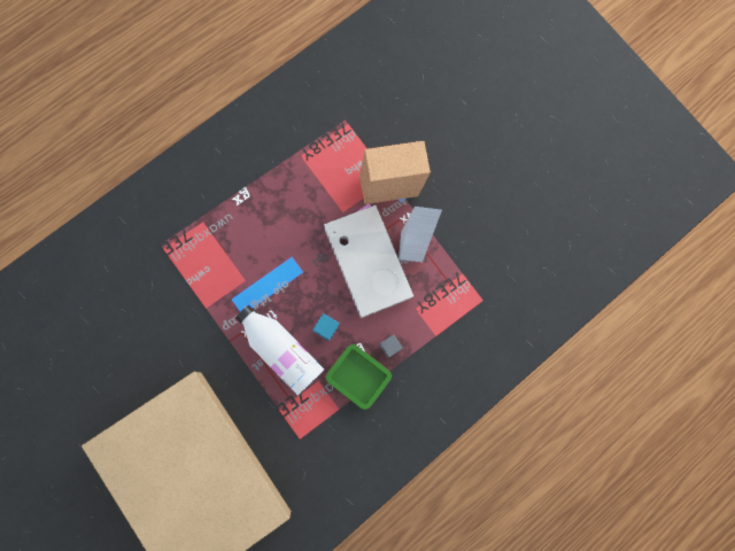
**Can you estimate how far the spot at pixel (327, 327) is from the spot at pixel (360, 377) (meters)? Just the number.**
0.10

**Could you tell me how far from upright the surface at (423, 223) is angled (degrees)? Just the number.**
17

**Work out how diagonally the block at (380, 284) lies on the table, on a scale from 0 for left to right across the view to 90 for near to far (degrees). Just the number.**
68

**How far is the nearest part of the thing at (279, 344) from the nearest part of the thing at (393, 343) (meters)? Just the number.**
0.10

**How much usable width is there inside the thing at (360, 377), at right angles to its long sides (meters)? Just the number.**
0.06

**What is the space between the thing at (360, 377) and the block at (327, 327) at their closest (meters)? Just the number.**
0.03

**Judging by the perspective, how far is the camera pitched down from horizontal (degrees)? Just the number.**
79

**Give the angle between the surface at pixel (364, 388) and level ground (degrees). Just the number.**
0

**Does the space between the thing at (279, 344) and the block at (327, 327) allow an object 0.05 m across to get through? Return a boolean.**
false

